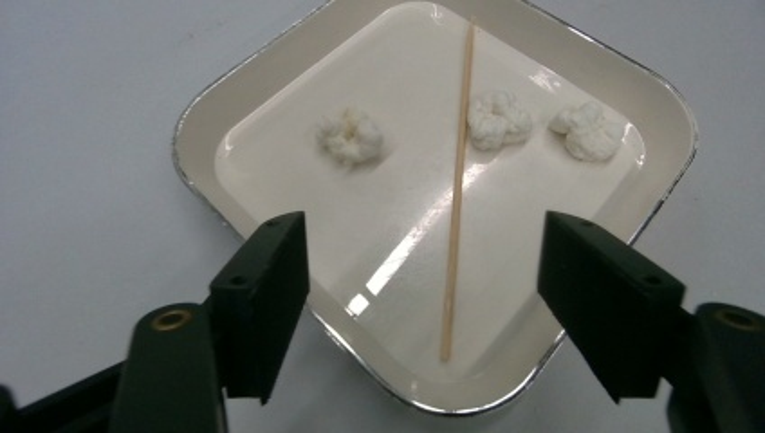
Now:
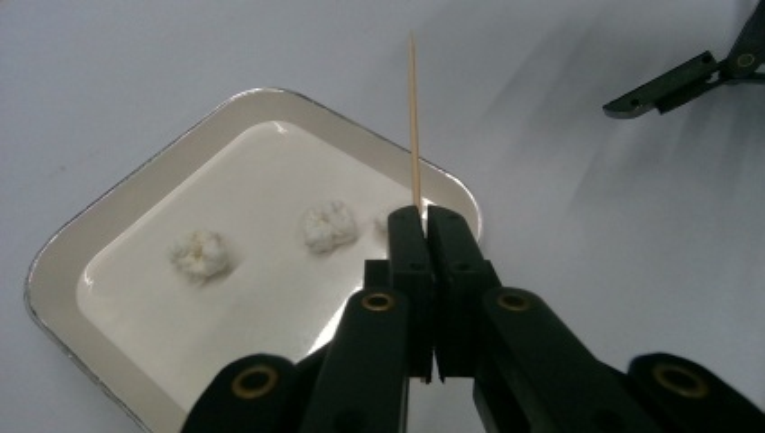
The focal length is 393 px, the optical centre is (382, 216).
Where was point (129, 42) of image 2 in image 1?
out of view
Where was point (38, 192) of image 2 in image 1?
[169, 57]
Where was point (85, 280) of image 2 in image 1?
[227, 149]
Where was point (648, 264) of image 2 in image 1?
out of view
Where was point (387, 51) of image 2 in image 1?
out of view
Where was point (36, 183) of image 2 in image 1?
[167, 47]
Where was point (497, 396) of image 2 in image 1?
on the gripper
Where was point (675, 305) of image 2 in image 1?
out of view
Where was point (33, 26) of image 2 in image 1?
out of view
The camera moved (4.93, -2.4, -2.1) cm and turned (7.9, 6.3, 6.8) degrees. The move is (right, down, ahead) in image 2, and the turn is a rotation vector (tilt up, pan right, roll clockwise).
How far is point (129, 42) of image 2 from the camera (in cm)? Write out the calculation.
In image 1: out of view, so can't triangulate
Estimated depth ≈ 26.2 cm
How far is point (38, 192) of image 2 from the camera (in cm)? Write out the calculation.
In image 1: (169, 57)
Lens distortion: small
With the camera's turn undone = (169, 57) rotated by (-7.9, -6.3, -6.8) degrees = (105, 137)
Disparity in x = 105 - 38 = 67 px
Pixels from centre = 105 - 382 = -277 px
Depth = (focal length × move right - pixels from centre × move ahead) / disparity = (393 × 4.93 - (-277) × (-2.1)) / 67 = (1937.49 - 581.7) / 67 = 1355.79 / 67 = 20.2 cm
